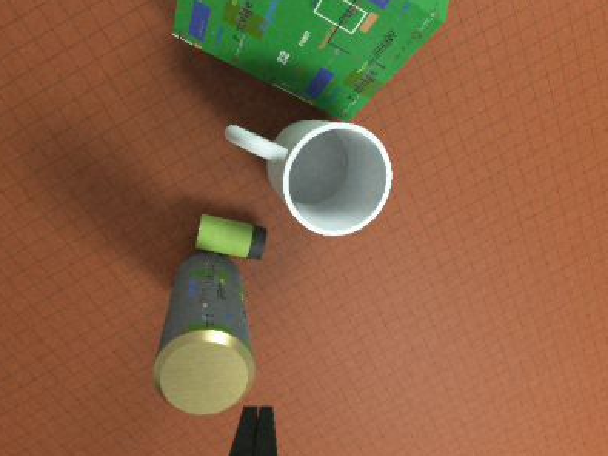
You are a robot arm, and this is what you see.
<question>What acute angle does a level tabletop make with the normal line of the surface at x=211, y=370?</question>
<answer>About 90 degrees.</answer>
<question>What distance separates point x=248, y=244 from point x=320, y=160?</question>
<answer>About 3.3 inches.</answer>
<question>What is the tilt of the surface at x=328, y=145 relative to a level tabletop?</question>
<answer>About 0 degrees.</answer>
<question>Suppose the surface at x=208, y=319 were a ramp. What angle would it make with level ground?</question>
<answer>About 90 degrees.</answer>
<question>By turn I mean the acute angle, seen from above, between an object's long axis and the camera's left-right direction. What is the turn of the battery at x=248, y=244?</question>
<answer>About 16 degrees.</answer>
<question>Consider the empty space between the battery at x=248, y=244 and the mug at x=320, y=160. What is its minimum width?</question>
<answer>About 1.0 inches.</answer>
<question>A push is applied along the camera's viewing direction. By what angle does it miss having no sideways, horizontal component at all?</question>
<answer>About 19 degrees.</answer>
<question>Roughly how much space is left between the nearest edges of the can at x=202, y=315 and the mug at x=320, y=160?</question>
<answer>About 2.5 inches.</answer>
